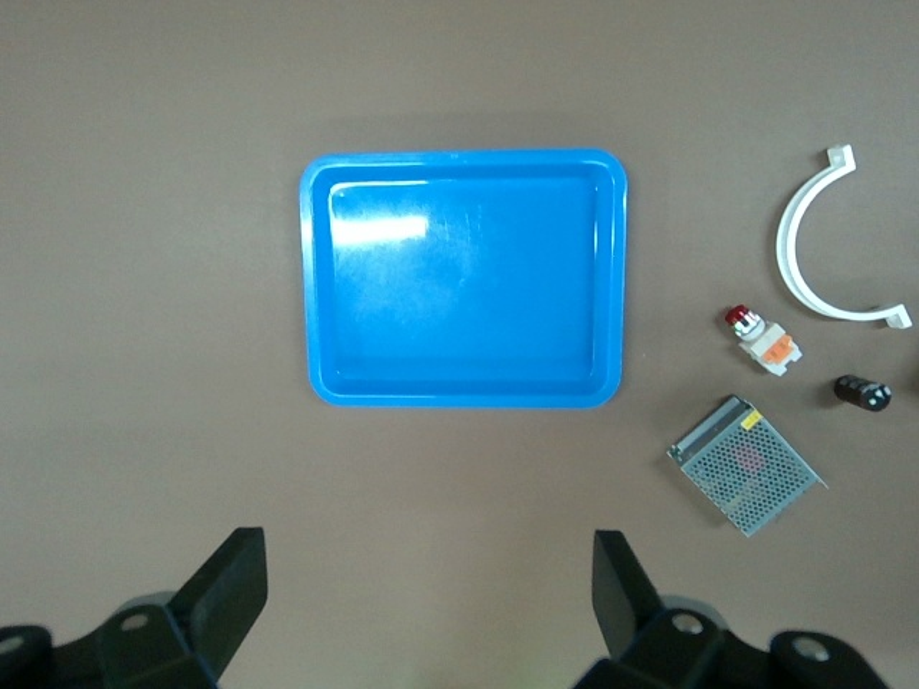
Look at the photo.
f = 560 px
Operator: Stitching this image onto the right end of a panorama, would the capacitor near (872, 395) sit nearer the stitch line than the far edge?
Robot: no
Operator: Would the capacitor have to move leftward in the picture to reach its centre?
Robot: yes
